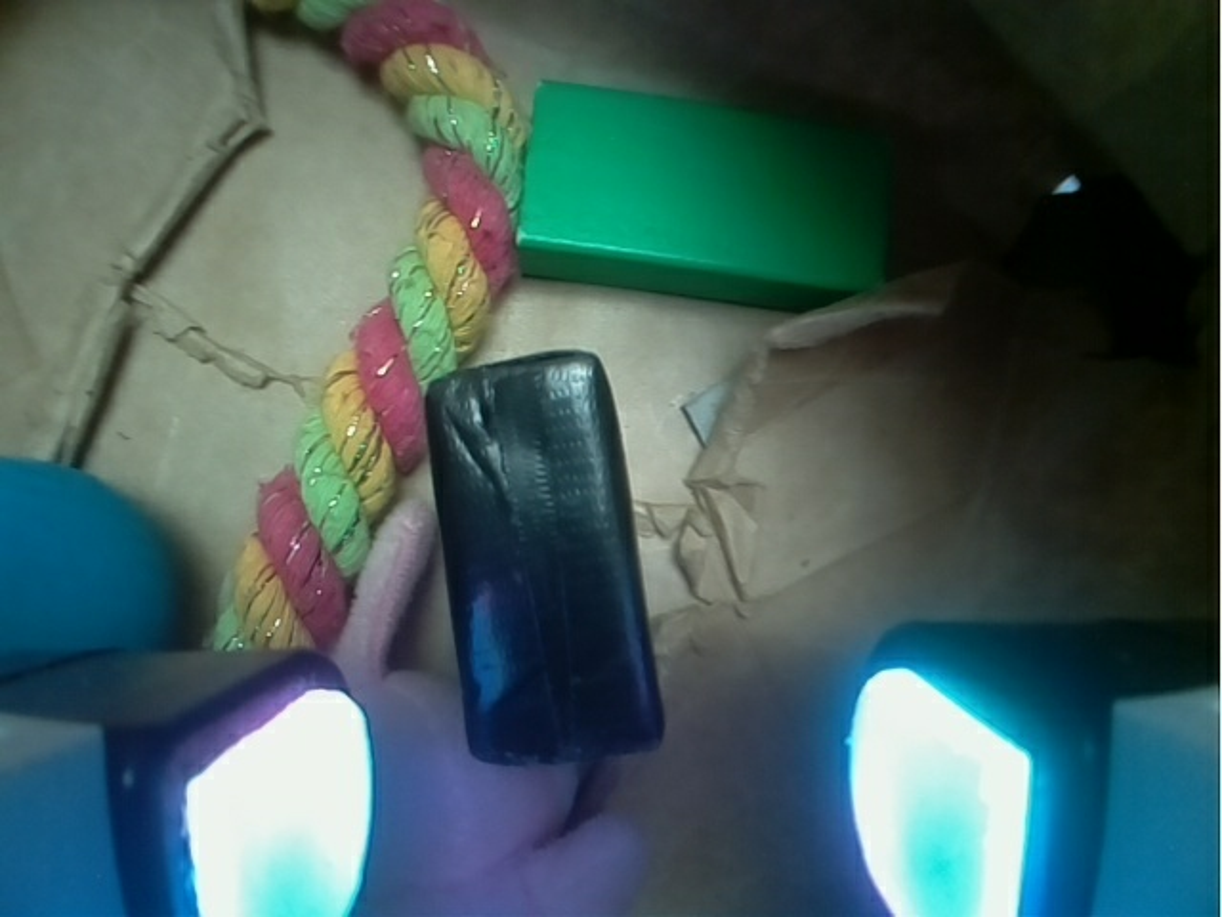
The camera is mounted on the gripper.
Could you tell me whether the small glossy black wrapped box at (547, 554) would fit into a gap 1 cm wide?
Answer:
no
